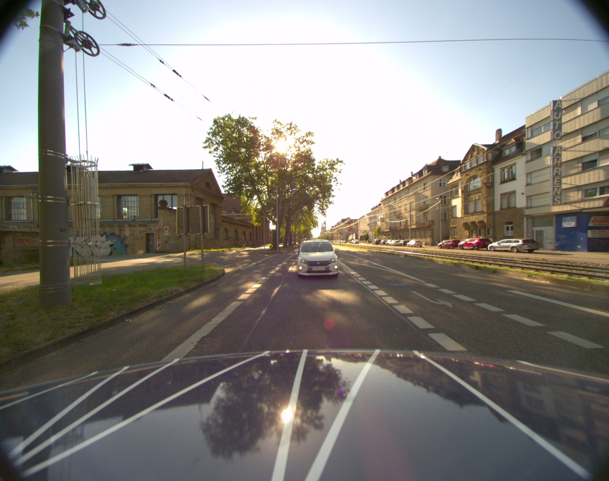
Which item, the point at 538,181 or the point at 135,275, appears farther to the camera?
the point at 538,181

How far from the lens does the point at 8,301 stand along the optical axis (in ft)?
16.8

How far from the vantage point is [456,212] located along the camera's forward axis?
38746 millimetres

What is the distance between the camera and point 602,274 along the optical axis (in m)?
9.13

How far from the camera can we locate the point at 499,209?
29.7m

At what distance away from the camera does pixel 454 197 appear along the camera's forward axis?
127ft

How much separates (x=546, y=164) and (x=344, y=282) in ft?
103

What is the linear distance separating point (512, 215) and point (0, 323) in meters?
40.8

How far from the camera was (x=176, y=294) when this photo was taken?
615 cm

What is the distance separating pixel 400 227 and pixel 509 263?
4930 centimetres

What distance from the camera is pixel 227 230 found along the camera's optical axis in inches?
1482

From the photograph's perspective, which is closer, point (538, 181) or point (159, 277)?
point (159, 277)

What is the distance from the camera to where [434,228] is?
1825 inches

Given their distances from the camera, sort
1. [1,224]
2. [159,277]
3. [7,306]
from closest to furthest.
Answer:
[7,306] < [159,277] < [1,224]

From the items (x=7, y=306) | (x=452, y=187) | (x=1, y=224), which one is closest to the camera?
(x=7, y=306)

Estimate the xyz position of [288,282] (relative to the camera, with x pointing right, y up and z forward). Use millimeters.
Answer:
(-644, -1535, 8192)

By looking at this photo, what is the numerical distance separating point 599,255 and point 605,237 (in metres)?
4.36

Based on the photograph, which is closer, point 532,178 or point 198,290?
point 198,290

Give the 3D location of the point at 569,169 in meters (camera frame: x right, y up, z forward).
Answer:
(26.84, 7.49, 21.76)

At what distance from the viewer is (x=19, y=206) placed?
85.2ft

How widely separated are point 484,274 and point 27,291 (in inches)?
598

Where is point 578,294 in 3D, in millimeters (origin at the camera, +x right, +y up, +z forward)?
(7063, -1333, 5546)

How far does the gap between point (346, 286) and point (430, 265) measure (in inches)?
258
